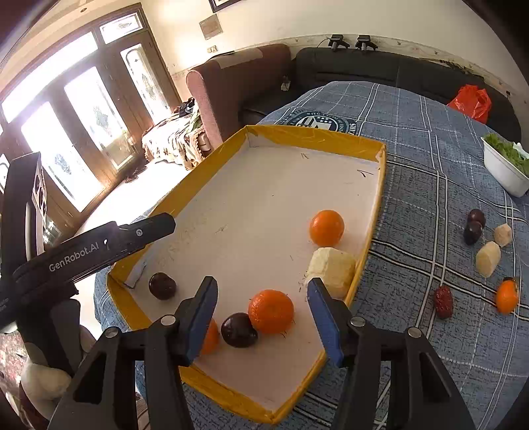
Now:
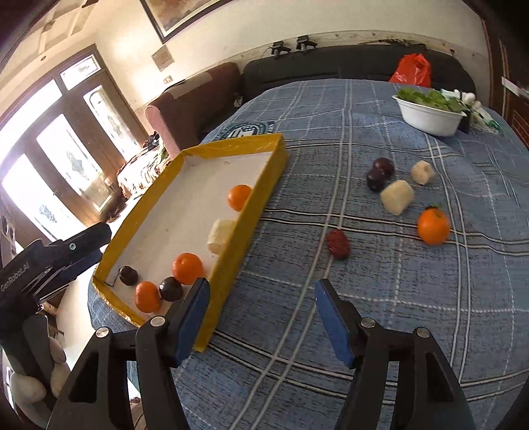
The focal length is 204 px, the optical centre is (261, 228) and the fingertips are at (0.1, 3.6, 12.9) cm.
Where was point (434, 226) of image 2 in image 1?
[511, 298]
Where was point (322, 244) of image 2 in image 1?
[426, 297]
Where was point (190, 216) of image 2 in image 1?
[257, 217]
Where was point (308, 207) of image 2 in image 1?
[413, 248]
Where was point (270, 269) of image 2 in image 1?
[375, 320]
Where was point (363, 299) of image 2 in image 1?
[450, 361]
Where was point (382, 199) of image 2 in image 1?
[477, 257]
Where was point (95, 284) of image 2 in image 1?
[108, 284]
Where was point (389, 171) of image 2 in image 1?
[482, 225]
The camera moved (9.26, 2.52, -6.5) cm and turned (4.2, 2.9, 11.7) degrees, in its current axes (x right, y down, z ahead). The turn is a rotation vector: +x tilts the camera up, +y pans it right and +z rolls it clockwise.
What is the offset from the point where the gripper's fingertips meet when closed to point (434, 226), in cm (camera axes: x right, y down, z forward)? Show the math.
Match in image 1: (511, 298)
Lens distortion: too large to triangulate
Depth by eye ~ 13.7 cm
Right of the camera ~ 15.9 cm
Down from the camera ~ -0.2 cm
From the fingertips = (right, down, depth) - fingertips = (15.9, -0.2, 13.7) - (0.1, 3.6, 12.9) = (15.8, -3.8, 0.8) cm
Is that point where the fingertips would close? no
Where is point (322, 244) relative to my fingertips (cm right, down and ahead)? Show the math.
Match in image 1: (426, 297)
Lens distortion: too large to triangulate
Depth by eye ~ 19.9 cm
Right of the camera ~ 6.2 cm
Down from the camera ~ 1.6 cm
From the fingertips = (right, down, depth) - fingertips = (6.2, 1.6, 19.9) - (0.1, 3.6, 12.9) = (6.1, -2.0, 7.0) cm
Is that point where the fingertips would close? no
